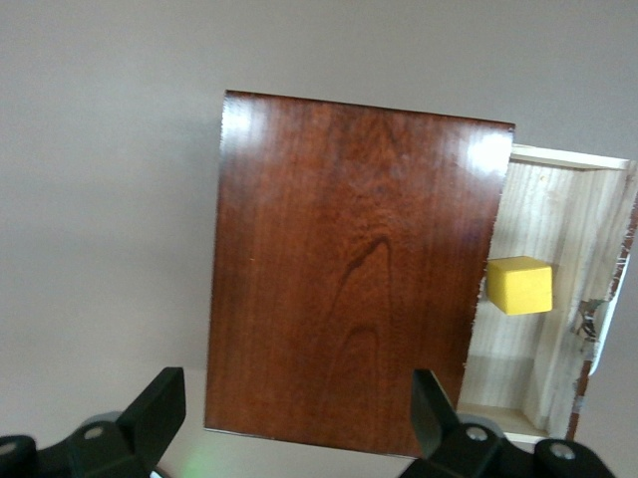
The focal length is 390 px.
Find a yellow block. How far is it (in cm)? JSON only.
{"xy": [519, 281], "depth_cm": 40.1}
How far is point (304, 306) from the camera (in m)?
0.38
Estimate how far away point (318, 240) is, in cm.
36.3
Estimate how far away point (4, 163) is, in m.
0.58
